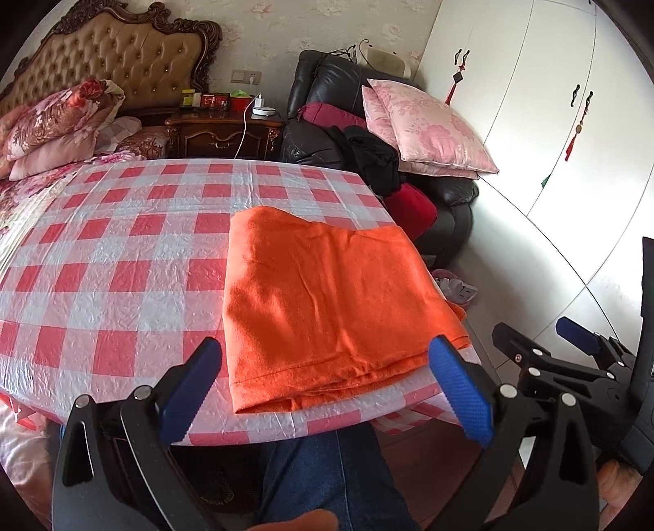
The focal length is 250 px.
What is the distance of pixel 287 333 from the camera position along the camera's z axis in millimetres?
251

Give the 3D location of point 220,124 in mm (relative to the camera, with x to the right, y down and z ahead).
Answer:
(-464, -632, 901)

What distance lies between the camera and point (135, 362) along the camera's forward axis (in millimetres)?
183

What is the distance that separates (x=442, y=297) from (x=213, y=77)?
5.041ft

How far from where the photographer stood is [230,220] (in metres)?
0.367

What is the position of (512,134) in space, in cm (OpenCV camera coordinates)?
(82.0, -59.0, 76.0)

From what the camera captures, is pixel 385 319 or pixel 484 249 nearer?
pixel 385 319

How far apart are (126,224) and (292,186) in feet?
1.080

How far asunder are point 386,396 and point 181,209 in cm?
39.9

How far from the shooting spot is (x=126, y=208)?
0.322 m

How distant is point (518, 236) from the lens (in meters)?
0.824

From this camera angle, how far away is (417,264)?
35.8 centimetres

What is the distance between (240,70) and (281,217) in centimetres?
133.5

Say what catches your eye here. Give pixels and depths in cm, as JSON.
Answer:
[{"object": "nightstand", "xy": [221, 135], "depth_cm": 93.3}, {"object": "red-and-white checked tablecloth", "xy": [115, 253], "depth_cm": 25.5}, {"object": "orange pants", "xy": [331, 302], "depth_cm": 29.7}]

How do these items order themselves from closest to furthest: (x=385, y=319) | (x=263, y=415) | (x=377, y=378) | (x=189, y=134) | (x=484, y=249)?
1. (x=263, y=415)
2. (x=377, y=378)
3. (x=385, y=319)
4. (x=189, y=134)
5. (x=484, y=249)

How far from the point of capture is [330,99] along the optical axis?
1.013 meters

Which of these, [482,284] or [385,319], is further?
[482,284]

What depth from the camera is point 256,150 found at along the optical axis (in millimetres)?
1054
